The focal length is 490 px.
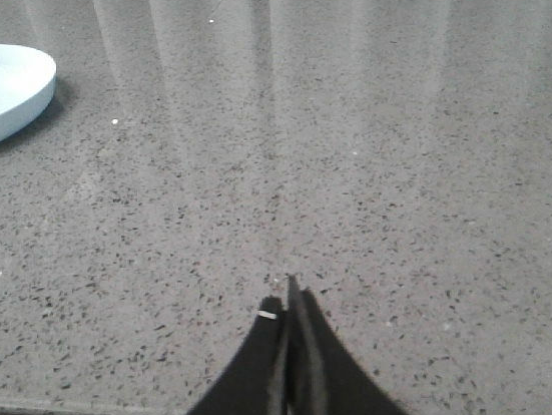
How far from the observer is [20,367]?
170mm

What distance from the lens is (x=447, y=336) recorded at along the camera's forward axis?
6.78 inches

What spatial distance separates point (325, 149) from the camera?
11.13 inches

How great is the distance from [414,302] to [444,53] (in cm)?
28.5

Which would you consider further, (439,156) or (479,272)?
(439,156)

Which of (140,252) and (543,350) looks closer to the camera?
(543,350)

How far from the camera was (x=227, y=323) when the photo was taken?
7.15 inches

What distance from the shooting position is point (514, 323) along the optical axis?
0.176 meters

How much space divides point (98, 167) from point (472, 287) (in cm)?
20.1

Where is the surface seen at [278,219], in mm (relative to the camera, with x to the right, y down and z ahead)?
(1, 5, 231)

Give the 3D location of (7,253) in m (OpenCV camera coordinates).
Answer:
(-0.118, 0.020, 0.220)

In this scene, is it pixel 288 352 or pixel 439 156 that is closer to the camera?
pixel 288 352

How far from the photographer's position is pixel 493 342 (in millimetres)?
169

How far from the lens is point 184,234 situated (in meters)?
0.225

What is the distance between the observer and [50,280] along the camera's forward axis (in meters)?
0.204

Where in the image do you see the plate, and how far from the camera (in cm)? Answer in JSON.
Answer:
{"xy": [3, 89], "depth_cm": 36.7}

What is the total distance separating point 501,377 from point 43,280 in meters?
0.174

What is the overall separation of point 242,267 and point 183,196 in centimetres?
6.2
